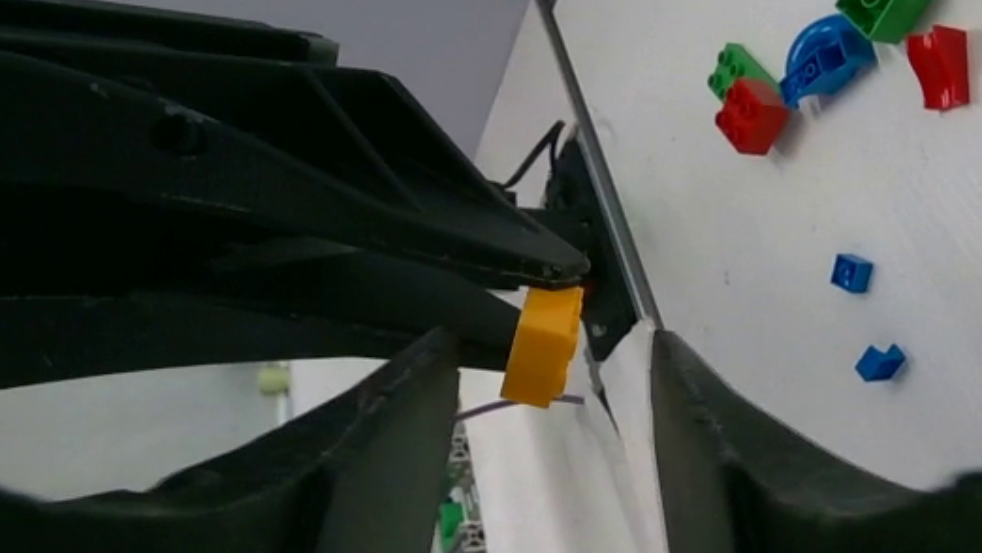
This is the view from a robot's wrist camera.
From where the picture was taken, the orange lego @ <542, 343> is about 13.4 centimetres away.
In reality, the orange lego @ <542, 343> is 1.2 centimetres wide.
